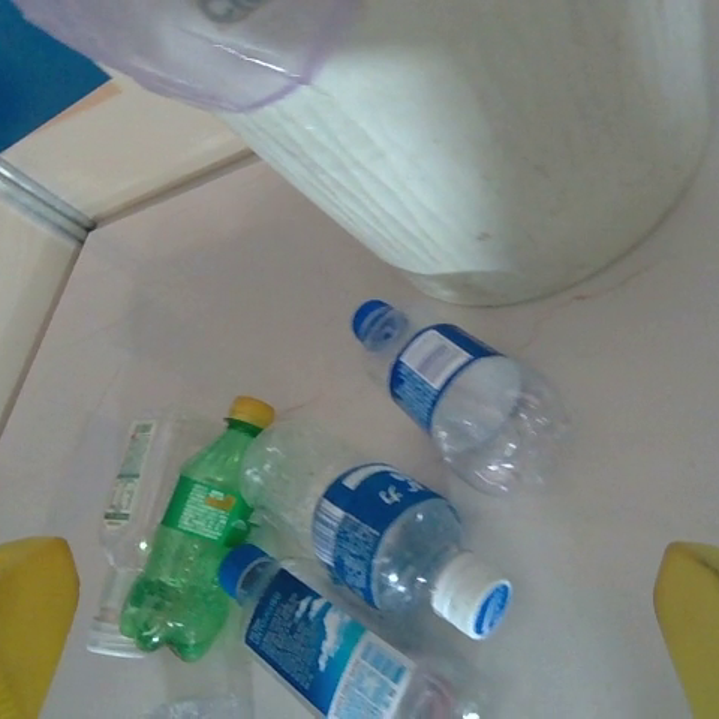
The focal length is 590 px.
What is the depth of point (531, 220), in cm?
28.3
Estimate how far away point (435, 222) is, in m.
0.285
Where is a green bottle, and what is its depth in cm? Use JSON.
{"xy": [176, 607], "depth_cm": 33.7}
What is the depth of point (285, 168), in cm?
28.3
